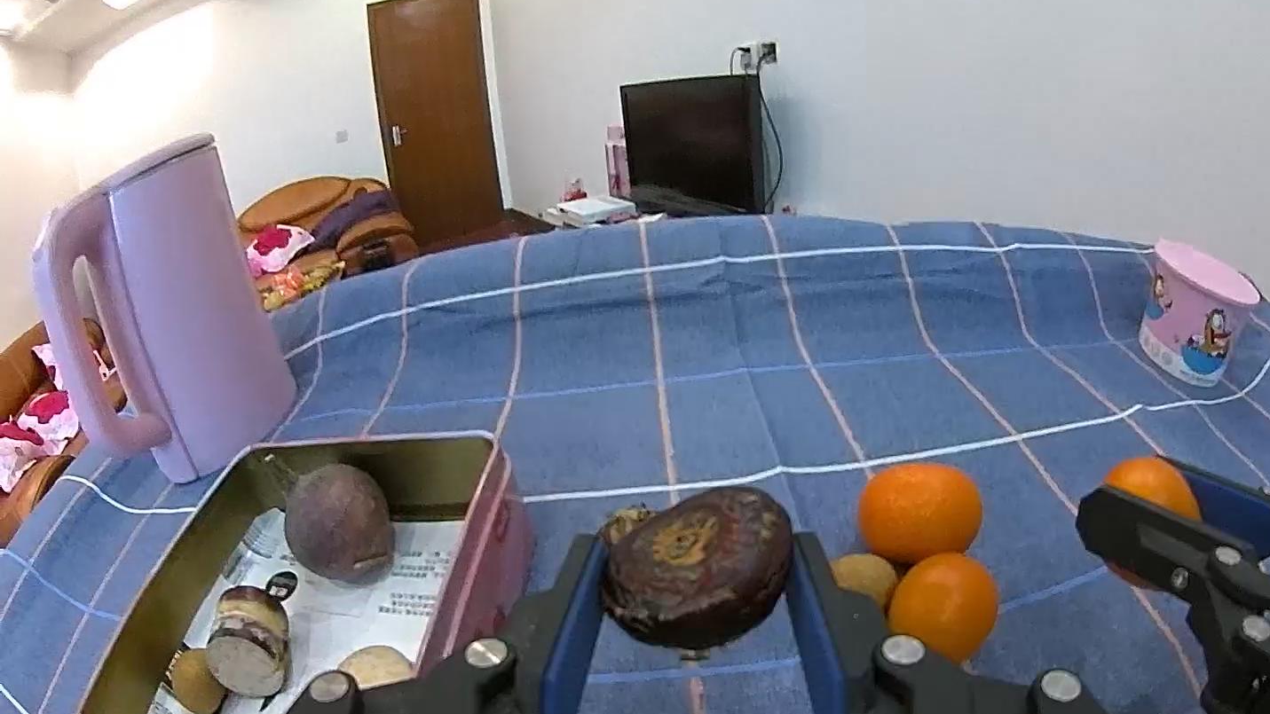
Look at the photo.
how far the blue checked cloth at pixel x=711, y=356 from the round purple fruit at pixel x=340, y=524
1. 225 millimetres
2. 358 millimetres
1
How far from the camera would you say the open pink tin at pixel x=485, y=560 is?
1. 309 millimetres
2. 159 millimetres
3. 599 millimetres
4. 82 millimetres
2
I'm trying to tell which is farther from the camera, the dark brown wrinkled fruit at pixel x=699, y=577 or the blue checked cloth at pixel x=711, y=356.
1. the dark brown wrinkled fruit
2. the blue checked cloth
2
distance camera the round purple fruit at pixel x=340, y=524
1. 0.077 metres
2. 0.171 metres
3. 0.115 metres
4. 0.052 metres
2
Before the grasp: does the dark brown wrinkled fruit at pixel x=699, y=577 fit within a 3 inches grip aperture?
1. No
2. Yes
2
